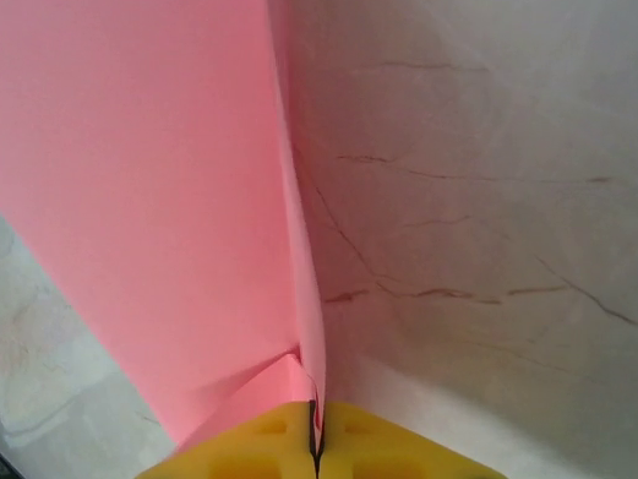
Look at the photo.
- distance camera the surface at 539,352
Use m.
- It's about 0.083 meters away.
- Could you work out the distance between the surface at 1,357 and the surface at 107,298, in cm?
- Somewhere around 19.4 centimeters.
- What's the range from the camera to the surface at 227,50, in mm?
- I'd say 105 millimeters.
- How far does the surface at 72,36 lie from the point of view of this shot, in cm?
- I'd estimate 13.8 centimeters.
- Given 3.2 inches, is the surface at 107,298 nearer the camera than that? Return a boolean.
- false
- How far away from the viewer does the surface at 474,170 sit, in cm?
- Estimated at 8.0 centimeters.
